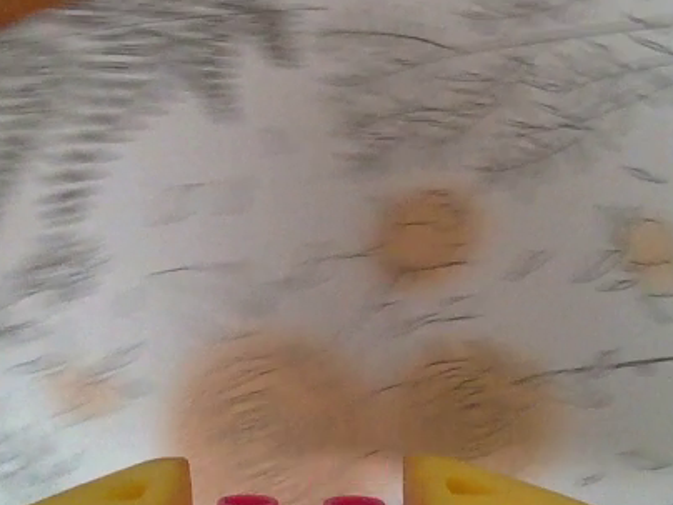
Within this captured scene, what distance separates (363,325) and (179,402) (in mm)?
44

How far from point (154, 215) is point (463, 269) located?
2.77 inches

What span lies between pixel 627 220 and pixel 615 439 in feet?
0.145

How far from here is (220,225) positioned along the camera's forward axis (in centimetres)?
14.6

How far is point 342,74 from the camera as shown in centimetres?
15.0

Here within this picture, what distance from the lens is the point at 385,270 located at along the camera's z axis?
0.465ft

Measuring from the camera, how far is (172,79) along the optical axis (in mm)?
153

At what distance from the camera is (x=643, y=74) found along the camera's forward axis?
5.69 inches

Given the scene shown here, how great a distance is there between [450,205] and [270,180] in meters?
0.040

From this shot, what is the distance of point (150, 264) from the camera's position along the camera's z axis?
0.146m

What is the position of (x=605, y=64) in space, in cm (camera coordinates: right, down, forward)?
(5.9, -4.1, 14.6)

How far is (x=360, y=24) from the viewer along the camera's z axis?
0.498 feet

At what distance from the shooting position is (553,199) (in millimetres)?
142

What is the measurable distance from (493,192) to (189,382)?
0.256ft

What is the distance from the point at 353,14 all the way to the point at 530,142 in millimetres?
50

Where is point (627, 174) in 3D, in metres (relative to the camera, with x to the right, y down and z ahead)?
(0.061, -0.017, 0.141)

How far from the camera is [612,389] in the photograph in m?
0.134

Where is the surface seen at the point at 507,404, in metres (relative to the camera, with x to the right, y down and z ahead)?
(0.034, 0.031, 0.135)
